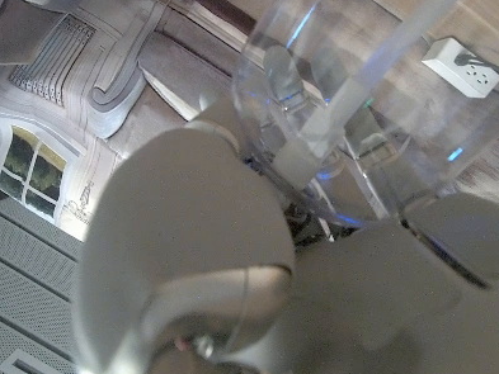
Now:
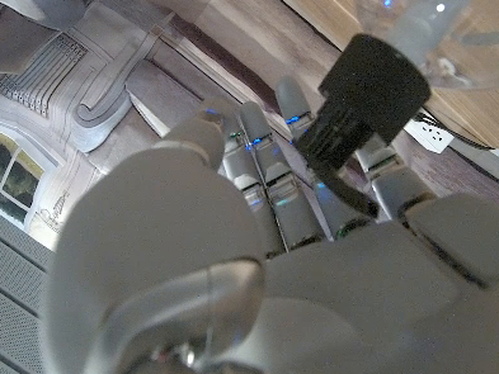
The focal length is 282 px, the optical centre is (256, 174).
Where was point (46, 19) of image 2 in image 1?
[50, 2]
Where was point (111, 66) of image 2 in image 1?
[120, 43]
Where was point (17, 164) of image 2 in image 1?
[39, 157]
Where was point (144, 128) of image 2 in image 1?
[161, 106]
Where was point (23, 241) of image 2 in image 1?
[56, 235]
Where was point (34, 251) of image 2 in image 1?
[68, 244]
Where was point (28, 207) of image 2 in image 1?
[56, 200]
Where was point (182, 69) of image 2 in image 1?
[195, 37]
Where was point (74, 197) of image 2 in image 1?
[98, 185]
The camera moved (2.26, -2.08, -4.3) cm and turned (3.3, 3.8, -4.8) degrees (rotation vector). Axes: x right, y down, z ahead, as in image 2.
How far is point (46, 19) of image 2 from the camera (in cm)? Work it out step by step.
In image 1: (50, 2)
Lens distortion: small, but non-square pixels can throw off triangulation
Estimated depth: about 68.2 cm
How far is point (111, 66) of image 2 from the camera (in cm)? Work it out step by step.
In image 1: (120, 43)
Lens distortion: small, but non-square pixels can throw off triangulation
Estimated depth: about 63.0 cm
